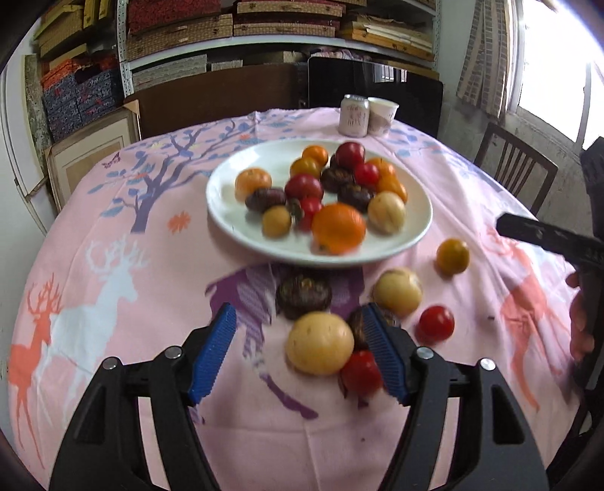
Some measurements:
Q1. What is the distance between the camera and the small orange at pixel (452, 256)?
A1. Roughly 19.0 centimeters

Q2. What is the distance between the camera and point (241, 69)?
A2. Roughly 86.3 centimeters

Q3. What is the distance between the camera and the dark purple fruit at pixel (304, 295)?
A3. Roughly 16.6 centimeters

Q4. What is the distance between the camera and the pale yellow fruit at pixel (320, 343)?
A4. Roughly 12.7 centimeters

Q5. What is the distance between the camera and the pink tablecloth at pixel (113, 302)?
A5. Roughly 16.6 centimeters

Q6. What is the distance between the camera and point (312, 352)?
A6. Roughly 12.5 centimeters

